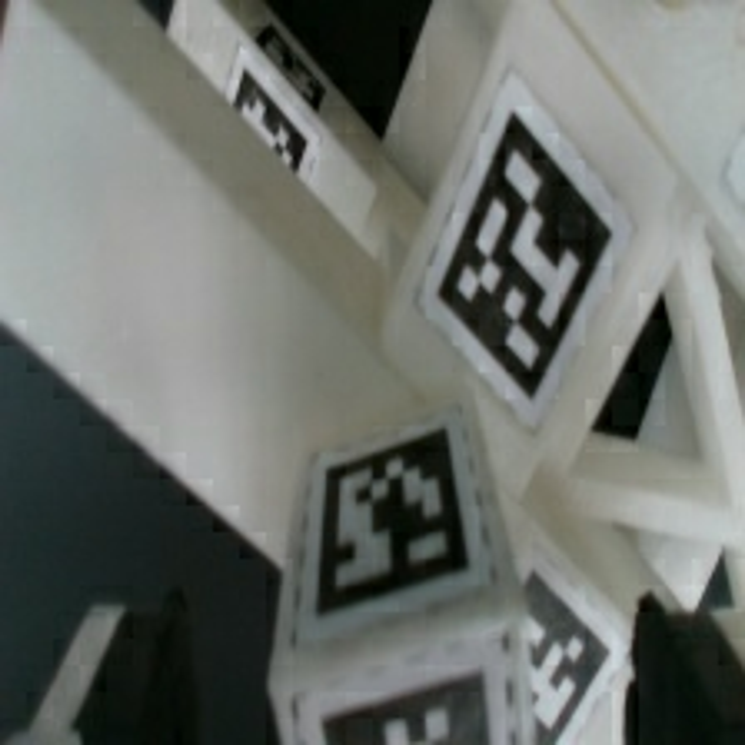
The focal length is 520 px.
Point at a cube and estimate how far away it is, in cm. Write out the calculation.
Pixel: (400, 610)
Opposite edges: (287, 575), (513, 575)
Apparent size = 513 - 287 = 226 px
Actual size ≈ 2.9 cm
Distance from the camera = focal length × actual size / apparent size = 520 × 2.9 / 226 = 6.7 cm
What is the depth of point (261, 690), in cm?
22.6
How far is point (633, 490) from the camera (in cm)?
10.6
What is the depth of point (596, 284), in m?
0.083
